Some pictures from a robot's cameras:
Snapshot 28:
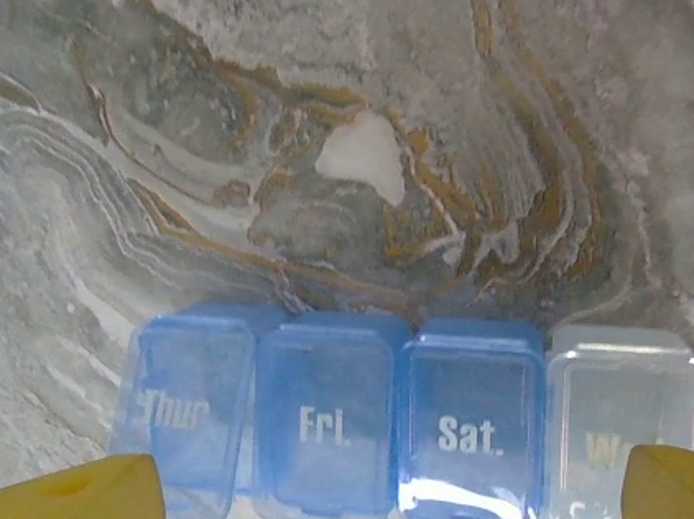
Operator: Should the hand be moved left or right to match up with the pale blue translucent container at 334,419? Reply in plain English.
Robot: Should be left.
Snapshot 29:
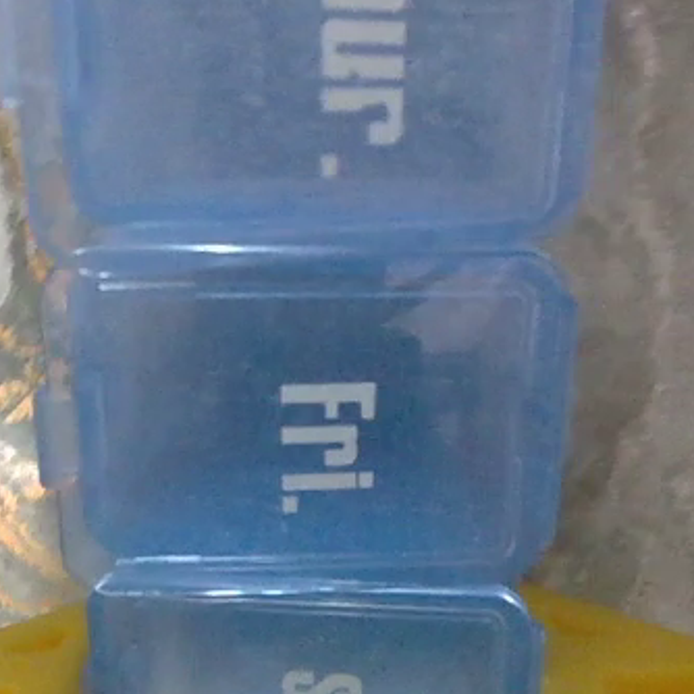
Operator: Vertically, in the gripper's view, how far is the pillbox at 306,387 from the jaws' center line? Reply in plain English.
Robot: Should be 3.9 cm up.
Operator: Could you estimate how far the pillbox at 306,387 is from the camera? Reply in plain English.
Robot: About 6.7 cm from the camera.
